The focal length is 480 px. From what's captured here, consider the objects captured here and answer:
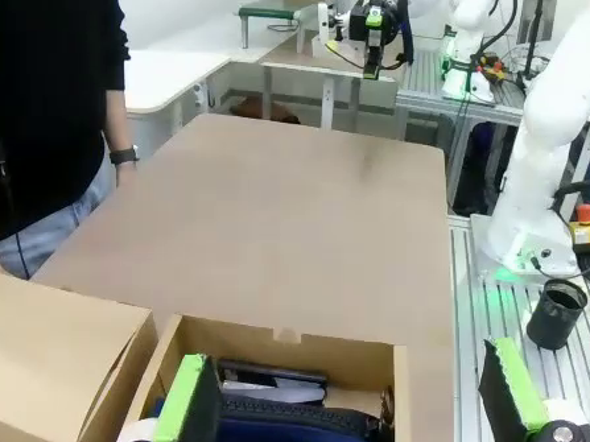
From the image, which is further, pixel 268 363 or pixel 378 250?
pixel 378 250

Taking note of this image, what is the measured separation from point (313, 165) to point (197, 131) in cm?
27.9

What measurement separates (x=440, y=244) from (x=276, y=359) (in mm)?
394

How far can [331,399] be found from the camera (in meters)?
0.490

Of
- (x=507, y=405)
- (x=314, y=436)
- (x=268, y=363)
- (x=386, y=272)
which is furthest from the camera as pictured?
(x=386, y=272)

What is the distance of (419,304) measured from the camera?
645 millimetres

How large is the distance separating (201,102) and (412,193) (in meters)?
1.414

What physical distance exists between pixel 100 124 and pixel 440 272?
62.5cm

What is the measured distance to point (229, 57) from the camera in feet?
5.445

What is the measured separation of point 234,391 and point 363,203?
0.468 m

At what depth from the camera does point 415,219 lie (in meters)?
0.822

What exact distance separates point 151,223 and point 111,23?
36.8cm

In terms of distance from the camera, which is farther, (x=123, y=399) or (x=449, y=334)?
(x=449, y=334)

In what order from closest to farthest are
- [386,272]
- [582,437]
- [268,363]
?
[582,437] → [268,363] → [386,272]

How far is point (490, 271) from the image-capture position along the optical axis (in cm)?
93.4

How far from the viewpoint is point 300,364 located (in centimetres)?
49.2

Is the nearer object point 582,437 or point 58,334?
point 582,437

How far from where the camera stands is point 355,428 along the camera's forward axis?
0.394 m

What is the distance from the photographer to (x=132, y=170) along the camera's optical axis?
0.862 meters

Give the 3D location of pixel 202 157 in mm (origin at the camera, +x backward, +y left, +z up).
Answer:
(-931, 184, 125)

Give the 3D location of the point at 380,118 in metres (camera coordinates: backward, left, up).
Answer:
(-2.591, -0.470, 0.574)

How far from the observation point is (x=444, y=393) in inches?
20.44

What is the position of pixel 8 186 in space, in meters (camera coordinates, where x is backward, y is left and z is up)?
(-0.632, 0.433, 0.052)
